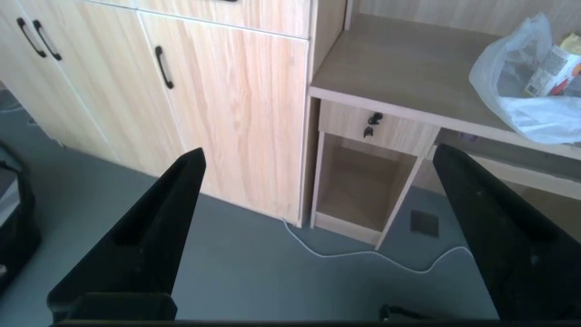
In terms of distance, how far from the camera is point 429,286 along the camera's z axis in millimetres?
1066

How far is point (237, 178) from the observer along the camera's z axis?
3.497ft

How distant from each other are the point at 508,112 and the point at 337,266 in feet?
2.442

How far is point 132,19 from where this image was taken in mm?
740

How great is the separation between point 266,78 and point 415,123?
1.220 feet

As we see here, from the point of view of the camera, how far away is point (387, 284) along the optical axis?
1.067 metres

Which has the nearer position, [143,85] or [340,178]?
[143,85]

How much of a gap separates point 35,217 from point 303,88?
120.6 centimetres

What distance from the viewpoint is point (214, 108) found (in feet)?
2.826

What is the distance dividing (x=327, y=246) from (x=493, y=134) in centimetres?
69.5

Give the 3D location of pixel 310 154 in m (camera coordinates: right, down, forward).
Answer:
(0.069, -0.042, 0.917)

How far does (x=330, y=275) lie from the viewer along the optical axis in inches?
42.57

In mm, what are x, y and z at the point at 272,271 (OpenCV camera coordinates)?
(-52, 372, 1089)

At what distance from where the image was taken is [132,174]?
1319mm

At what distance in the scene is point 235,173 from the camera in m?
1.047

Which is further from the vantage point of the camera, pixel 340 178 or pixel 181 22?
pixel 340 178

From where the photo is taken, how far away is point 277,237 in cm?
117.0

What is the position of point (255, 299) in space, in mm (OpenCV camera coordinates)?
(-108, 447, 1027)

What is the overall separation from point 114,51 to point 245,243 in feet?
2.504

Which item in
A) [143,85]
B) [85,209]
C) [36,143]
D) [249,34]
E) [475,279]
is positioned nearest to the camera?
[249,34]

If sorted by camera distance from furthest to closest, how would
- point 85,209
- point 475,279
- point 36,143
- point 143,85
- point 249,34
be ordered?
point 36,143, point 85,209, point 475,279, point 143,85, point 249,34

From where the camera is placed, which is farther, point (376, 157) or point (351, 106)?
point (376, 157)

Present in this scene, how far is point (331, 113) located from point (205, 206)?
728 mm
